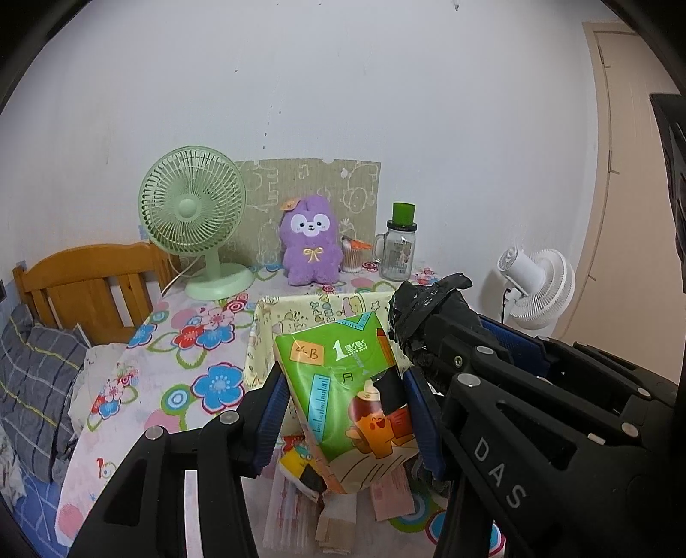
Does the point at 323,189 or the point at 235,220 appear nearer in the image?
the point at 235,220

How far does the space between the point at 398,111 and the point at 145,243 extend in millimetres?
768

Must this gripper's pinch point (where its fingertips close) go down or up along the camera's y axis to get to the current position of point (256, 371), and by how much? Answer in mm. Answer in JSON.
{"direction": "down", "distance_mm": 35}

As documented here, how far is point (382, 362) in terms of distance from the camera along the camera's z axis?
4.39 inches

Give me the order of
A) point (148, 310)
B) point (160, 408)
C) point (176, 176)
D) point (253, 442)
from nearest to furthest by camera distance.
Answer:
1. point (253, 442)
2. point (160, 408)
3. point (176, 176)
4. point (148, 310)

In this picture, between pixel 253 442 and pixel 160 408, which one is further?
pixel 160 408

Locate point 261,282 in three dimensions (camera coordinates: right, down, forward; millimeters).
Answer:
(-200, -42, 606)

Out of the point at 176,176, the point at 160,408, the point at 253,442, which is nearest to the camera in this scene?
the point at 253,442

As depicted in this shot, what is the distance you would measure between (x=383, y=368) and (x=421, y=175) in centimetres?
69.3

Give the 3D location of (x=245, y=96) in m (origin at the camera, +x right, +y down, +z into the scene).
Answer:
(-0.246, -0.499, 0.471)

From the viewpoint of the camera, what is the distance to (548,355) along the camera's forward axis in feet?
0.307

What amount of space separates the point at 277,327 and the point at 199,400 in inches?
6.00

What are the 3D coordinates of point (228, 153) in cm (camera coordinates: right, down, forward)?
(-29.3, -36.4, 53.8)

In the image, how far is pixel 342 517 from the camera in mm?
175

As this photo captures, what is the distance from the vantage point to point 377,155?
0.614 m

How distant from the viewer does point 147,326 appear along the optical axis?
418mm

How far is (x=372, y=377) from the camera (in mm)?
106

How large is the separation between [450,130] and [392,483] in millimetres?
812

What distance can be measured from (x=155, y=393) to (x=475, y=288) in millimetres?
969

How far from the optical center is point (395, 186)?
0.664 metres

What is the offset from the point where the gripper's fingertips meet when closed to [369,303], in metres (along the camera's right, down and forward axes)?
(0.033, -0.030, 0.237)

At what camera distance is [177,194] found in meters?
0.366

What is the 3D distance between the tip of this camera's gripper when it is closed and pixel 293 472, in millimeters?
132

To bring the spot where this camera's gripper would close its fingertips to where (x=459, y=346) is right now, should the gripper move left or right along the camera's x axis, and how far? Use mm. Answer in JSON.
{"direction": "right", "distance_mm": 48}

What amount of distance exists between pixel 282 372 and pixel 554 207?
118.4cm

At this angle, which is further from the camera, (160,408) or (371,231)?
(371,231)

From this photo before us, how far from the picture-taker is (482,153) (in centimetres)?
64.5
